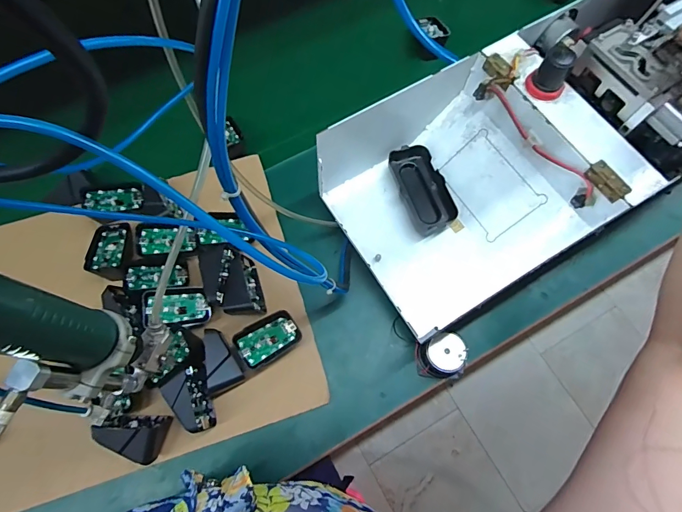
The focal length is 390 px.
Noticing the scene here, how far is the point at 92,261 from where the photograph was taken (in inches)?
17.64

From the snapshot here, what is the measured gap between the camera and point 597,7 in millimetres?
496

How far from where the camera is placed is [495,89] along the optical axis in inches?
16.48

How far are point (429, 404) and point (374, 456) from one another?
0.674 feet

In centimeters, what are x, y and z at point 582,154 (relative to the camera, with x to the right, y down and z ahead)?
(22.8, -9.5, 37.9)

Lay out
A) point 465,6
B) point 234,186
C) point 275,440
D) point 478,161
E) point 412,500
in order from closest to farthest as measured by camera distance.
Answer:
point 234,186 < point 275,440 < point 478,161 < point 465,6 < point 412,500

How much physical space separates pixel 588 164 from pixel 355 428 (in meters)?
0.351

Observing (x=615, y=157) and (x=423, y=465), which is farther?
(x=423, y=465)

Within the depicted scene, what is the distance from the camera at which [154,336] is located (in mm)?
320

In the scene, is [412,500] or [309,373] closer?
[309,373]

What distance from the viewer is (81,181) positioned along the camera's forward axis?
49.6cm

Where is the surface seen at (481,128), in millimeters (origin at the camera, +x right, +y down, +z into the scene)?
(162, -148, 461)

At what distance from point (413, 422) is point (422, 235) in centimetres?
78.7

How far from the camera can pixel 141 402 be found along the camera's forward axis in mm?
424

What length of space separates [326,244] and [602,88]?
0.332 metres

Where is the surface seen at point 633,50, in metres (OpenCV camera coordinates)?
(0.267, -0.187, 0.368)

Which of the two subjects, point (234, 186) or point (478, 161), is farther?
point (478, 161)

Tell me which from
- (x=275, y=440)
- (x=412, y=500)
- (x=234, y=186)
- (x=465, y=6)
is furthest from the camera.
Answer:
(x=412, y=500)

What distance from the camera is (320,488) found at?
13.10 inches

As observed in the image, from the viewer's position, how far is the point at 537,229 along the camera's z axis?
43.8 centimetres

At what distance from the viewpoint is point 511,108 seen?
1.370 ft

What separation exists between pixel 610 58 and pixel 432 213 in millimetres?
220

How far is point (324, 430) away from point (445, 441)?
2.547 feet
